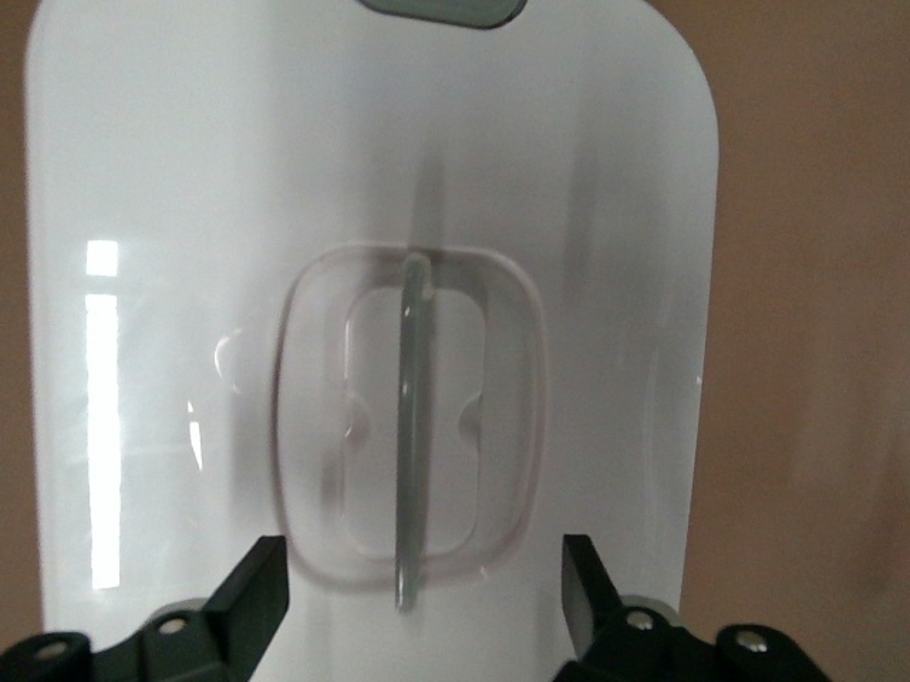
Figure out whether the handle lies left or right of the hand. Left
In gripper-forward terms, how far away is the handle from the tips? 6.8 centimeters
up or down, gripper frame, gripper line to the handle, how far Up: 1.6 centimeters
